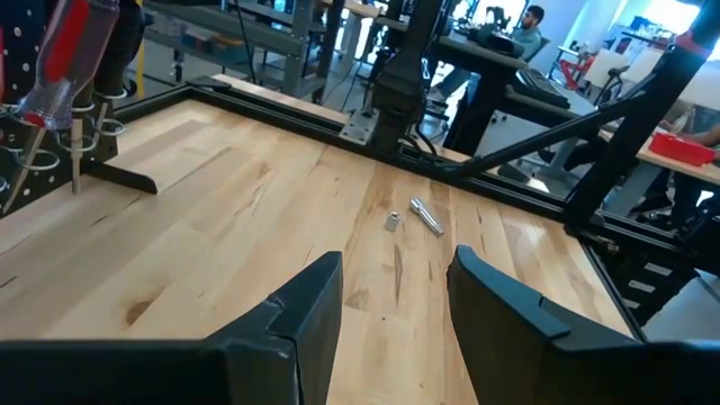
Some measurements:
> how far ahead along the gripper direction is the small silver nut near (x=394, y=217)
A: 8 inches
B: 14 inches
C: 24 inches
D: 5 inches
B
> The silver shaft near (x=419, y=207) — left of the gripper or not?
A: Yes
B: No
B
> how far forward along the tool axis is the silver shaft near (x=419, y=207) relative to the finger tips
A: 71 inches
B: 34 inches
C: 16 inches
D: 8 inches
C
